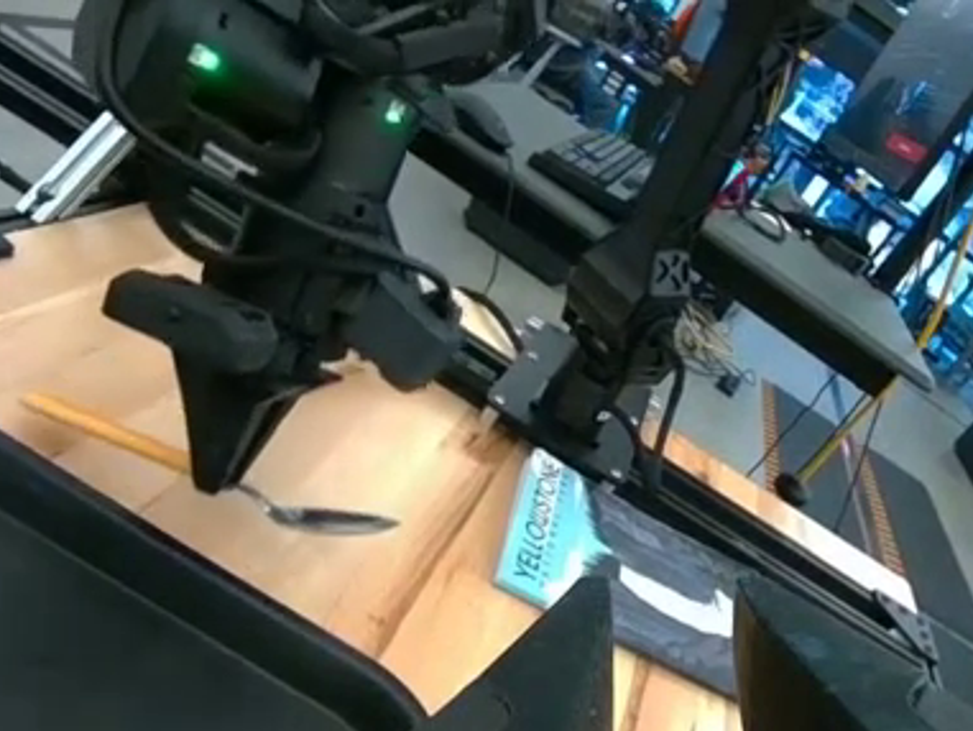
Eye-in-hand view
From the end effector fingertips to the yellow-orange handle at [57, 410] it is 43 cm.
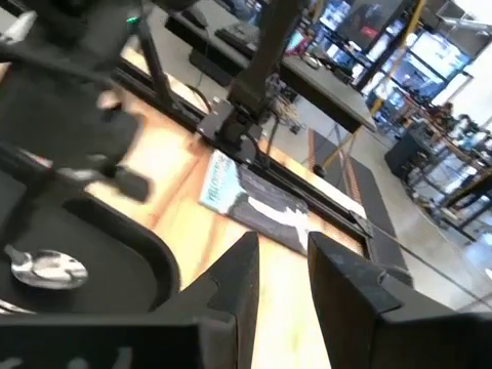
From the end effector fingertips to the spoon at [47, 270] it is 28 cm.
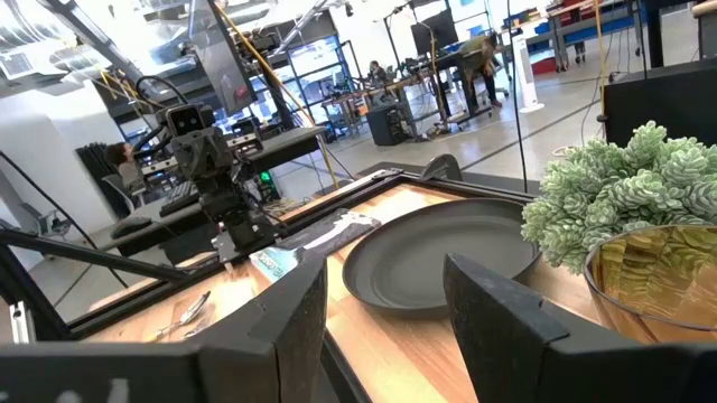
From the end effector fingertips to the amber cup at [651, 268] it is 21 cm.
